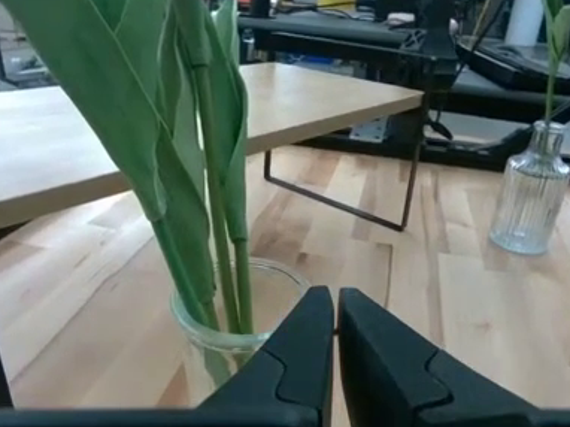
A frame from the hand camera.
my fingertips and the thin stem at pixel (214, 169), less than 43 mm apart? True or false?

False

